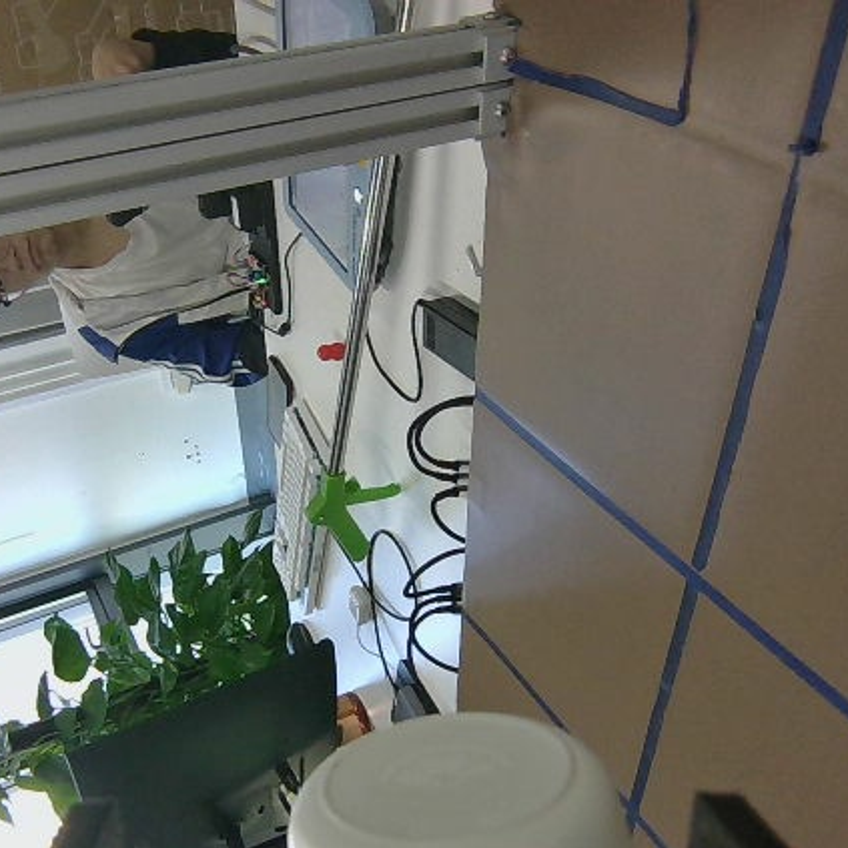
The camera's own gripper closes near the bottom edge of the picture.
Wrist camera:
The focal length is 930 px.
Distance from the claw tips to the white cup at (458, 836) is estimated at 13 millimetres.
